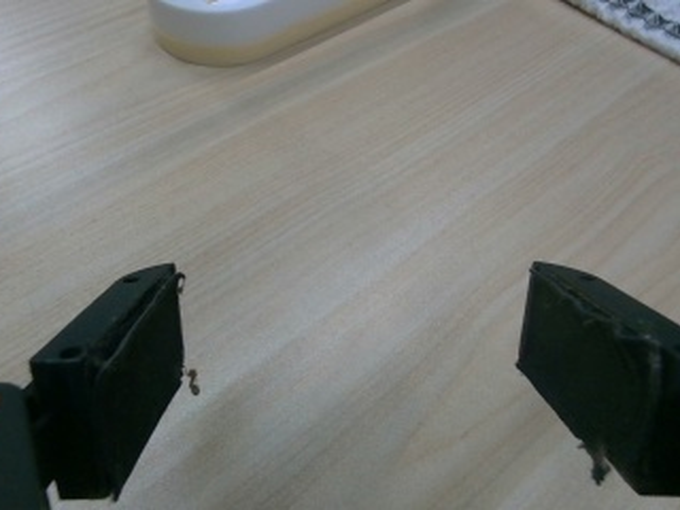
> Given point (415, 464) and point (436, 130), return the one closer to the camera.
A: point (436, 130)
B: point (415, 464)
B
> what depth is point (304, 205) at
A: 388mm
B: 150mm
C: 93mm
D: 241mm
B
> From this vantage point, how far off is point (60, 317)?
A: 269mm
B: 571mm
C: 127mm
C
> Camera-to-point (549, 181) range?
A: 158mm
B: 113mm
A
> Compute the depth of point (379, 109) in camera coordinates.
A: 251mm
B: 175mm
B
> Looking at this photo, what's the depth of point (111, 364)?
A: 122mm
B: 18mm
C: 64mm
D: 34mm
C
> Estimate, in the real 3D scene, the distance from point (60, 317) to point (549, 181).
A: 283mm
B: 159mm
B
